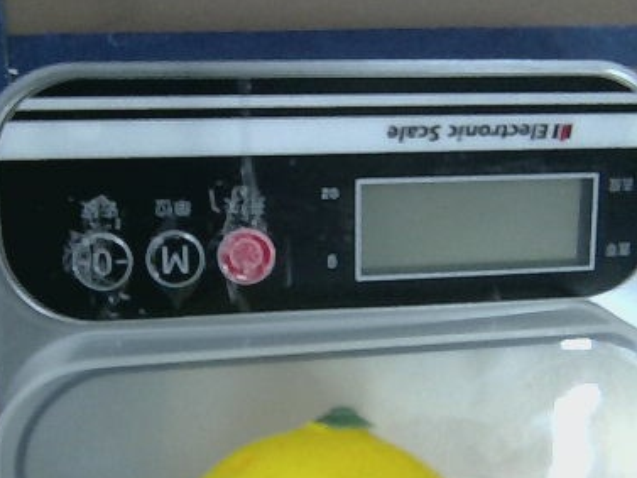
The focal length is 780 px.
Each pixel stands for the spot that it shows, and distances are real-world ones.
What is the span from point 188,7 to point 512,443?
4.39 inches

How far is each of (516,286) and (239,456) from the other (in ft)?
0.215

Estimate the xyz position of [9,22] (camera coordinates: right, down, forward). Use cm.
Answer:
(-6.2, -4.3, 15.7)

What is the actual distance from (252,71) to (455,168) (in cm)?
4.4

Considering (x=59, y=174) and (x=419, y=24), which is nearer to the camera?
(x=59, y=174)

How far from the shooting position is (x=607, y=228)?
0.542 ft

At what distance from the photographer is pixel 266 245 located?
15.0 cm

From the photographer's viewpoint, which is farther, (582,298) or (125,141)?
(582,298)

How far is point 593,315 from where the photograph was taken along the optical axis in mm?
165

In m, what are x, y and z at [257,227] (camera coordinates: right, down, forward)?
(-0.012, -0.002, 0.150)

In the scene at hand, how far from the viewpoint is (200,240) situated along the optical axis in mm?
148

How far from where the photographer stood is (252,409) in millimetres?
150

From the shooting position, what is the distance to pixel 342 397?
15.3 centimetres

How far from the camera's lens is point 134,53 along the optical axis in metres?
0.161

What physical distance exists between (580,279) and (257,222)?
2.70 inches

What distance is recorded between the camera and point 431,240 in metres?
0.156

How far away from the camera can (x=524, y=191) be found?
0.524 ft

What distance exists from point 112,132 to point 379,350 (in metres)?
0.065

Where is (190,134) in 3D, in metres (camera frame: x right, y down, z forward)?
(-0.024, -0.019, 0.146)

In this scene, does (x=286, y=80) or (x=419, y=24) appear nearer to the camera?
(x=286, y=80)

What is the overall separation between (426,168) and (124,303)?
0.064 m
